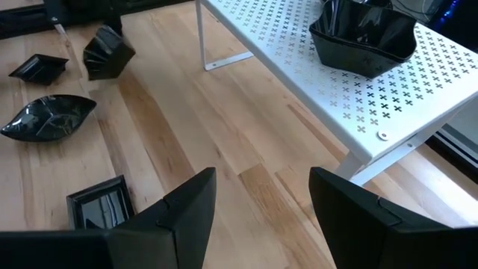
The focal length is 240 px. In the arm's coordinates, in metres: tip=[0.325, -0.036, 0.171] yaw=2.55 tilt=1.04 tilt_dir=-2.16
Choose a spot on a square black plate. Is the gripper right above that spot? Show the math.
Square black plate: at (100, 206)
Going straight down, the gripper lands at: (253, 263)
Error right in the picture ~ -0.175 m
Error up in the picture ~ 0.054 m
Picture right, in the arm's axes = (cos(yaw), sin(yaw)) = (cos(2.55), sin(2.55)) = (-0.830, 0.558)
Picture up, in the arm's axes = (-sin(yaw), cos(yaw)) = (-0.558, -0.830)
Move = error right * picture right + error up * picture up = -0.175 * (-0.830, 0.558) + 0.054 * (-0.558, -0.830) = (0.115, -0.142) m
New position = tip + move = (0.325, -0.036) + (0.115, -0.142) = (0.440, -0.178) m
Length of the move = sqrt(0.115**2 + (-0.142)**2) = 0.183 m
Lined up (within 0.02 m)? 0.183 >= 0.02, so no
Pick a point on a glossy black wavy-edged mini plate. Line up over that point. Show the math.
Glossy black wavy-edged mini plate: at (48, 119)
Going straight down, the gripper lands at: (253, 263)
Error right in the picture ~ -0.284 m
Error up in the picture ~ 0.172 m
Picture right, in the arm's axes = (cos(yaw), sin(yaw)) = (cos(2.55), sin(2.55)) = (-0.830, 0.558)
Picture up, in the arm's axes = (-sin(yaw), cos(yaw)) = (-0.558, -0.830)
Move = error right * picture right + error up * picture up = -0.284 * (-0.830, 0.558) + 0.172 * (-0.558, -0.830) = (0.140, -0.301) m
New position = tip + move = (0.325, -0.036) + (0.140, -0.301) = (0.465, -0.337) m
Length of the move = sqrt(0.140**2 + (-0.301)**2) = 0.332 m
Lined up already (within 0.02 m)? 0.332 >= 0.02, so no
